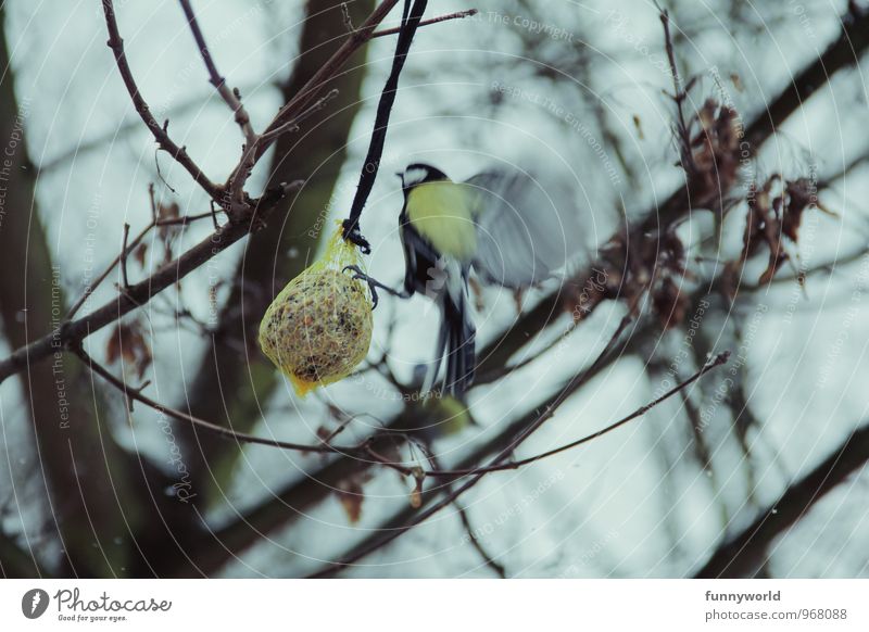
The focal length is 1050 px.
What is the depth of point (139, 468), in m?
0.644
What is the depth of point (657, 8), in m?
0.628
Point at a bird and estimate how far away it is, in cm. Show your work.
Location: (474, 243)
Edges: (422, 391), (511, 167)
Apparent span = √((511 − 422)² + (391 − 167)²) = 241 px
Physical span ≈ 13.8 cm
Depth = focal length × physical span / apparent span = 1050 × 13.8 / 241 = 60.1 cm
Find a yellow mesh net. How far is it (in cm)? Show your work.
Location: (320, 321)
Edges: (297, 393), (340, 226)
Apparent span = √((340 − 297)² + (393 − 226)²) = 172 px
Physical span ≈ 8.9 cm
Depth = focal length × physical span / apparent span = 1050 × 8.9 / 172 = 54.3 cm
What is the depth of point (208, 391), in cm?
65.8
